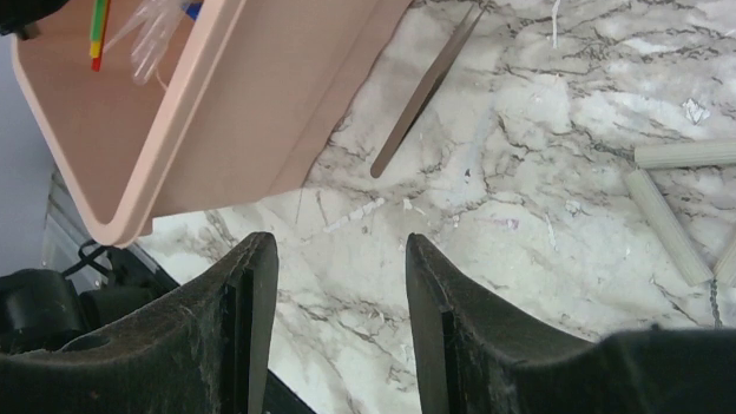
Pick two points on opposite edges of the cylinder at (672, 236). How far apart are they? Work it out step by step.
True size: about 5.5 cm
Edge pixels: (632, 173), (701, 282)
Size in the image = sqrt((701 - 632)^2 + (282 - 173)^2) = 129 px
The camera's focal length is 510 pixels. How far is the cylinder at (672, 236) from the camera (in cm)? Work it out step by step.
Depth = focal length * true size / size in the image = 510 * 5.5 / 129 = 21.7 cm
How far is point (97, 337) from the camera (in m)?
0.077
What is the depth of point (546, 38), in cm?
26.7
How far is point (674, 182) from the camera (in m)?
0.231
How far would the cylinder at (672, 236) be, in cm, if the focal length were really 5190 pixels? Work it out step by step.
Depth = focal length * true size / size in the image = 5190 * 5.5 / 129 = 221.3 cm
